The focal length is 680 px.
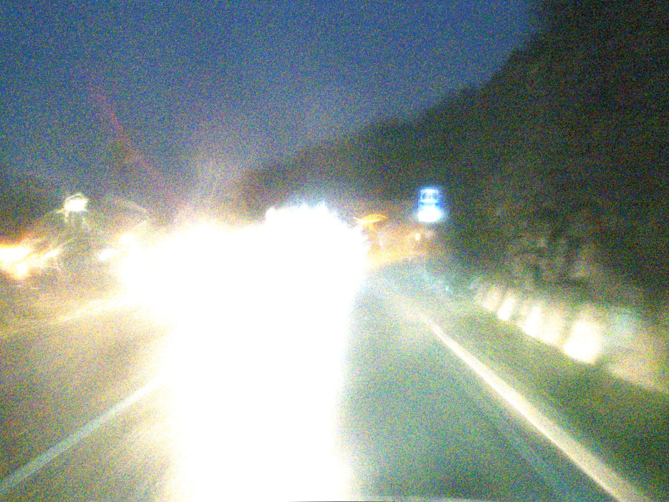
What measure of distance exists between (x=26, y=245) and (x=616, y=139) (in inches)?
2711

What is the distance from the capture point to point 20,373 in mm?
8060

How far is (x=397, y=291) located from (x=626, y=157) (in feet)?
54.5

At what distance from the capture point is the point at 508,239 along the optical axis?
15732 mm

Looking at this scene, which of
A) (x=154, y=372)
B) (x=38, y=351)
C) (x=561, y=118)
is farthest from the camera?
(x=561, y=118)

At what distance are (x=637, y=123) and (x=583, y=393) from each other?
4362 mm

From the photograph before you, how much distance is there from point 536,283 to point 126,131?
14672 millimetres

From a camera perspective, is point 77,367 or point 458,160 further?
point 458,160

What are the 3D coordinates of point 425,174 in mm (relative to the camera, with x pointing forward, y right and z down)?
(25563, 3431, -2764)

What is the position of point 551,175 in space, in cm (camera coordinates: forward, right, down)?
(1312, 424, -140)

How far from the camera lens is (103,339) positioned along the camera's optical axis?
1105cm

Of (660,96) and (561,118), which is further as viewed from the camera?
(561,118)

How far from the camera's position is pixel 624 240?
8557 mm

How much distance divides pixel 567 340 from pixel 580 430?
4.19 m

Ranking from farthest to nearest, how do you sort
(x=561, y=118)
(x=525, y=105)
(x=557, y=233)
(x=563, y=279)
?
(x=525, y=105) > (x=561, y=118) > (x=557, y=233) > (x=563, y=279)

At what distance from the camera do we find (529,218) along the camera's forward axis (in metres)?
14.0

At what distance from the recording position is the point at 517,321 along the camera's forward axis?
1249 cm

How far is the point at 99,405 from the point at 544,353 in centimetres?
572

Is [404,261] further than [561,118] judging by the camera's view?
Yes

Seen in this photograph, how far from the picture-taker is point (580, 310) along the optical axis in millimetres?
9465

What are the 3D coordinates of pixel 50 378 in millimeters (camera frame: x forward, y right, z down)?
(7948, -3324, 1423)

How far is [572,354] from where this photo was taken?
8837 mm

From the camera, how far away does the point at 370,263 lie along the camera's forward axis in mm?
25845
